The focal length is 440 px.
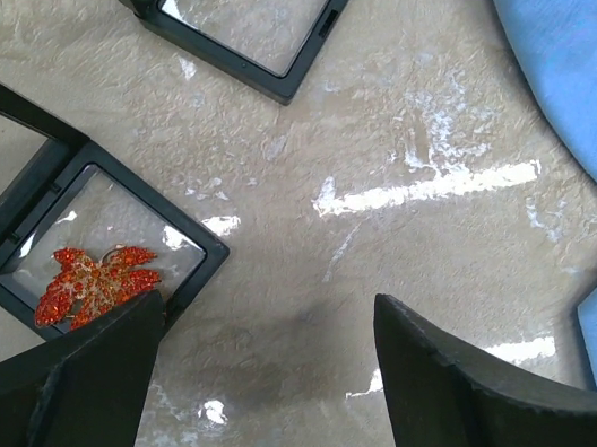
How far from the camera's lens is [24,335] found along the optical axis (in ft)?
0.545

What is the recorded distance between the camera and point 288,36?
179 millimetres

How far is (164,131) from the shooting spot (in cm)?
17.4

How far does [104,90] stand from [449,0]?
0.146 metres

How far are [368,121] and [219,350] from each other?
0.109 m

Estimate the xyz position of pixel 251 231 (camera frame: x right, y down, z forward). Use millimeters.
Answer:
(-19, 3, 175)

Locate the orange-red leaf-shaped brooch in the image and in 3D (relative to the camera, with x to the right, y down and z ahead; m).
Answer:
[94,283], at (-0.072, 0.021, 0.154)

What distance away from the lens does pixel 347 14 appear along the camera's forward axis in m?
0.182

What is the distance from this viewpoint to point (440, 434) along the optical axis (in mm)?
87

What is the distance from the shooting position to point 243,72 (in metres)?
0.169

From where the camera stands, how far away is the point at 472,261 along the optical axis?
0.593 ft

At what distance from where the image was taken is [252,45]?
0.584 ft

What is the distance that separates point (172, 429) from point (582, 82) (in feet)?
0.699

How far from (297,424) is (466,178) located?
0.121 meters

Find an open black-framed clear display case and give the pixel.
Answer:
[92,252]

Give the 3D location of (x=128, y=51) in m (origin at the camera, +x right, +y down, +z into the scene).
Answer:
(-0.068, -0.069, 0.175)
